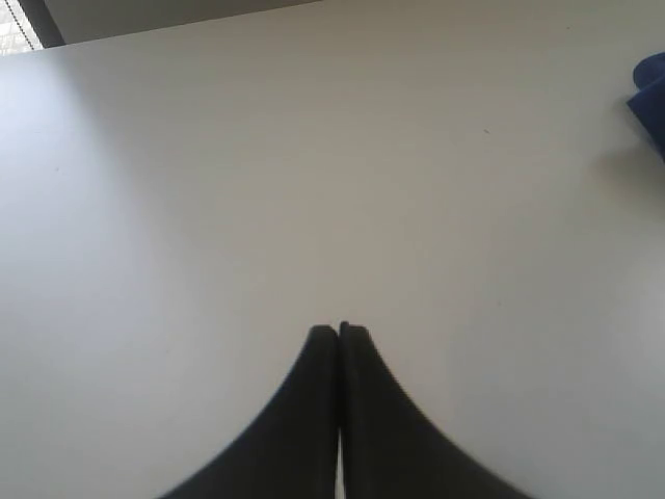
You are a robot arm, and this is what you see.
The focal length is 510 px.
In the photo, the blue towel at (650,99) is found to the right of the gripper.
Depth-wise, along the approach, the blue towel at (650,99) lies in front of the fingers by 23.7 cm.
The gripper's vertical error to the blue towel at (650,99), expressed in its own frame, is 3.2 cm up.
